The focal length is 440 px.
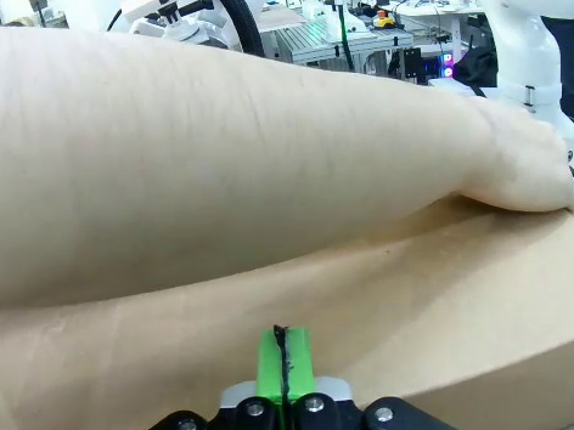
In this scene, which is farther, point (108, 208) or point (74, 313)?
point (74, 313)

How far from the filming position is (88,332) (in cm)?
19.4

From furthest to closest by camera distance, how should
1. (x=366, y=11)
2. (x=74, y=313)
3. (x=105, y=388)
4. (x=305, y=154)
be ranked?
(x=366, y=11), (x=74, y=313), (x=105, y=388), (x=305, y=154)

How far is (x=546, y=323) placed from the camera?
16.1 cm

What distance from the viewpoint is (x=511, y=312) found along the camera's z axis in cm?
17.1

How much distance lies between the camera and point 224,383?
0.16m

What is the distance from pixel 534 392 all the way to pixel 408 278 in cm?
8.3

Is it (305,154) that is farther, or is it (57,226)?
(305,154)

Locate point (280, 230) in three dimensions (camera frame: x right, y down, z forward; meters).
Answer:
(-0.002, 0.005, 0.138)

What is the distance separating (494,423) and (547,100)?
0.59 m

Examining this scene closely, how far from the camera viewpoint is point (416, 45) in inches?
85.28

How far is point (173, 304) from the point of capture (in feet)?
0.67

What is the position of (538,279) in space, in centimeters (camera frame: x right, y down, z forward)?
(11.8, 2.9, 18.2)

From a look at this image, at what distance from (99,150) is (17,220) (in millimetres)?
27

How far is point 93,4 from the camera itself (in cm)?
325.6

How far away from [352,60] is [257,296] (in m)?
2.06

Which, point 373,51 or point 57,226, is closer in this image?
point 57,226

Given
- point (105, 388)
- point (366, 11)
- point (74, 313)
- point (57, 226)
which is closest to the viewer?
point (57, 226)

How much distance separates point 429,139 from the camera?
164 mm

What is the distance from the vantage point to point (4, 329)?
199 millimetres

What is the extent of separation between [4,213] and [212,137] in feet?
0.19

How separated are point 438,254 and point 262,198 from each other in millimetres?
118

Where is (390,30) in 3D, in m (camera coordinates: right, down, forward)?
(0.545, -0.945, 2.093)
